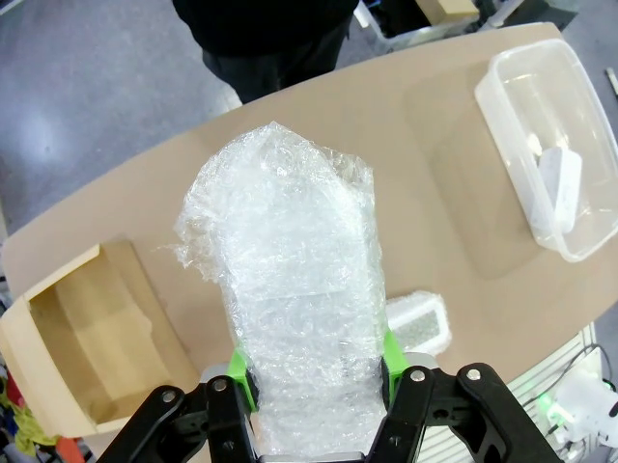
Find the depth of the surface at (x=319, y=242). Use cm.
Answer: 10.7
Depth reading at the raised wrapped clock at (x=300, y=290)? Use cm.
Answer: 11.0
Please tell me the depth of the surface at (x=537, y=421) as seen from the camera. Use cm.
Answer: 67.4
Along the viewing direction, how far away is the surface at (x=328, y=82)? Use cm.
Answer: 49.1
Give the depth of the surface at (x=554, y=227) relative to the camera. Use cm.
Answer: 41.9
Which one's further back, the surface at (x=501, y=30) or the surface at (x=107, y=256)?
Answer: surface at (x=501, y=30)
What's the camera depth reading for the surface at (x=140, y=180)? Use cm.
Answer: 48.5
